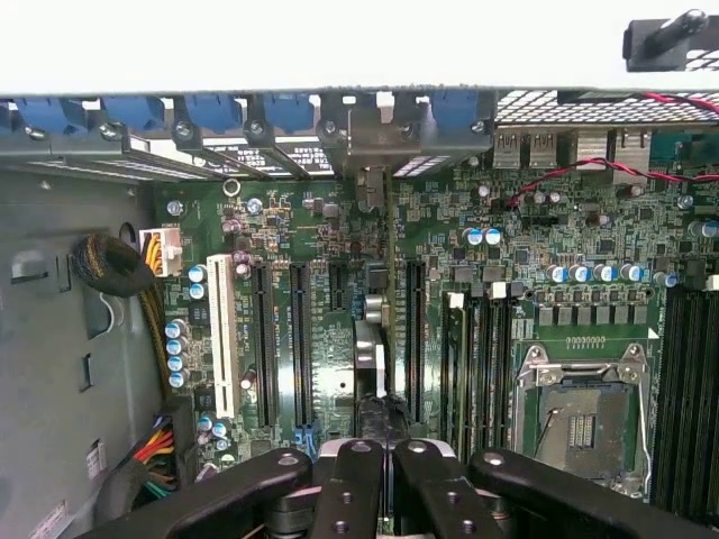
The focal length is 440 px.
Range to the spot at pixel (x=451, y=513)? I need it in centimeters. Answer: 7.8 centimeters
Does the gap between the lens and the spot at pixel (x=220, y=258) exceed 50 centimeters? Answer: no
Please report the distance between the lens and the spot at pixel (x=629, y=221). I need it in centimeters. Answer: 23.5 centimeters
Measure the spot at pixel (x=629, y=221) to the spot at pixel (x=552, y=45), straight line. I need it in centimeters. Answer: 19.0 centimeters
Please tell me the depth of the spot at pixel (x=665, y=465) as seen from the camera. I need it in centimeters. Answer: 25.1 centimeters
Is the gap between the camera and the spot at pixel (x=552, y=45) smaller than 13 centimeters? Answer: yes
